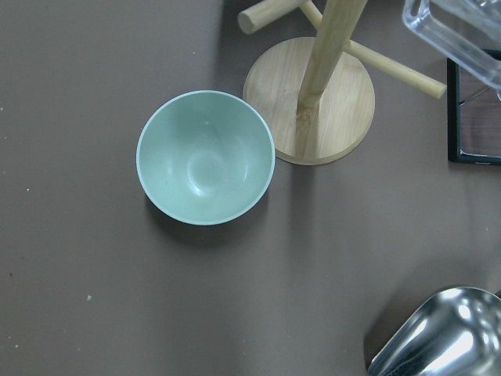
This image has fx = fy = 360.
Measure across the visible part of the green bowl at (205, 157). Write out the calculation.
Physical size ~ 13.3 cm
Edges: (136, 157), (275, 157)
Size in pixels = 275 - 136 = 139 px
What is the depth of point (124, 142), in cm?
40.8
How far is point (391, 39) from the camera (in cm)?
42.7
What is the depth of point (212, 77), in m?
0.420
